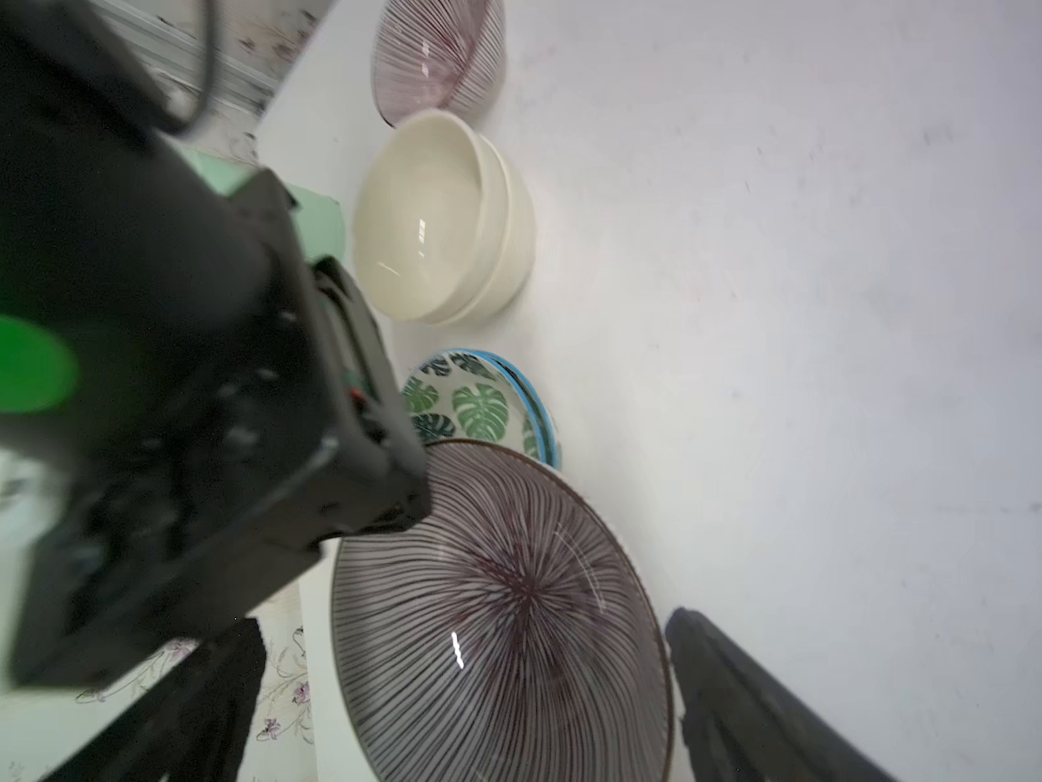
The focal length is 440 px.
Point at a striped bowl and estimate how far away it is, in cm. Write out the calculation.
Location: (441, 39)
Edges: (372, 63), (504, 63)
Apparent span = 504 - 372 = 132 px
Physical span ≈ 9.7 cm
Distance = focal length × physical span / apparent span = 440 × 9.7 / 132 = 32.3 cm
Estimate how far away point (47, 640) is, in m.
0.07
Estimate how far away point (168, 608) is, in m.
0.07
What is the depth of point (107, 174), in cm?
6.1
